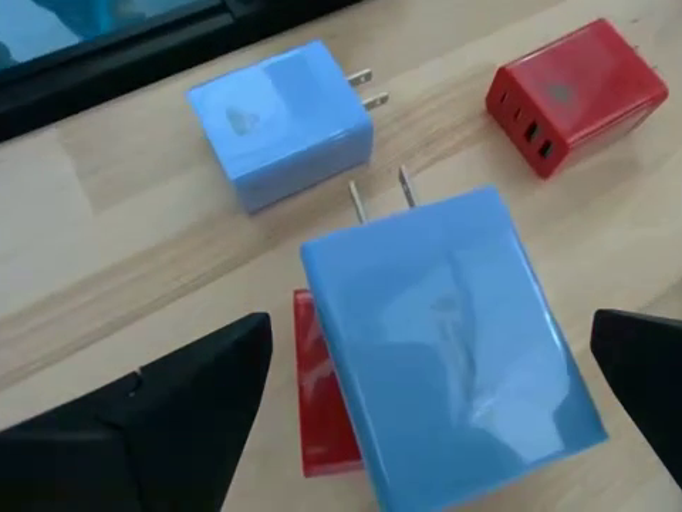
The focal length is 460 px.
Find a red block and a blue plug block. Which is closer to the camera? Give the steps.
Red block: at (577, 93), depth: about 18.1 cm
Blue plug block: at (471, 406), depth: about 8.3 cm
Comparison: 8.3 < 18.1
Closer: blue plug block
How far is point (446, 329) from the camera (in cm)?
8.7
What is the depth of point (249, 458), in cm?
15.2
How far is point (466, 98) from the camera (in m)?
0.209
